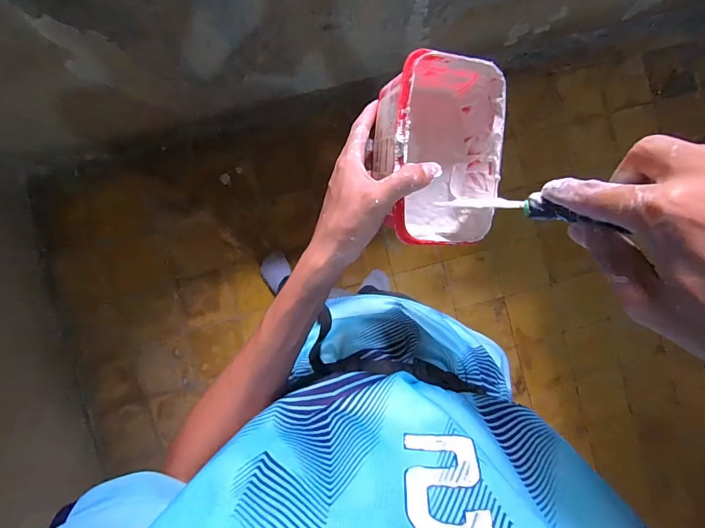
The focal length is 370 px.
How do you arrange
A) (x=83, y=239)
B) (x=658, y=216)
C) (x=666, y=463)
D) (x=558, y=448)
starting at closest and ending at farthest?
1. (x=658, y=216)
2. (x=558, y=448)
3. (x=83, y=239)
4. (x=666, y=463)

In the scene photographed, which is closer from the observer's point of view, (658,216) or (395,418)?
(658,216)

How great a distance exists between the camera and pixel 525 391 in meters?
1.485

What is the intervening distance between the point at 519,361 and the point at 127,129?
1646mm

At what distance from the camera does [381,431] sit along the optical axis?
30.4 centimetres

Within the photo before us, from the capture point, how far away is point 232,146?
1.332 metres

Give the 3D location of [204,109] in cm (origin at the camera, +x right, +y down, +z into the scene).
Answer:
(-48.1, -50.8, 121.1)

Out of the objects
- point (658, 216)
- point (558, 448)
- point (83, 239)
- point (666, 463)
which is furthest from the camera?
point (666, 463)

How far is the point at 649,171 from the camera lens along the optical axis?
180mm

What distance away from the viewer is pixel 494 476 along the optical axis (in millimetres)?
263

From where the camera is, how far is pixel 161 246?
139.1 centimetres

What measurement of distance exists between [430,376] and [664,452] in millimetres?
1728

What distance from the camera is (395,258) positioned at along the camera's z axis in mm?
1450

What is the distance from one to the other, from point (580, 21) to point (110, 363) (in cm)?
201.7

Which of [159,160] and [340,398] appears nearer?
[340,398]

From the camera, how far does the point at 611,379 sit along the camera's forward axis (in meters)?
1.439

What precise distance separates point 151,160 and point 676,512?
7.935 feet

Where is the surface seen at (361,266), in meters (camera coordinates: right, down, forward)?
(0.040, 0.007, 1.483)

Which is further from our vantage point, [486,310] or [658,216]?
[486,310]

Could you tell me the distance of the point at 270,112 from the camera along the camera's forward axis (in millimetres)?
1257

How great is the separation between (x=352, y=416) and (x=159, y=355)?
1331mm

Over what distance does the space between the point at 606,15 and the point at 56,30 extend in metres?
1.575

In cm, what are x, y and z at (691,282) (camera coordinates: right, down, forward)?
(14.0, 0.8, 14.7)
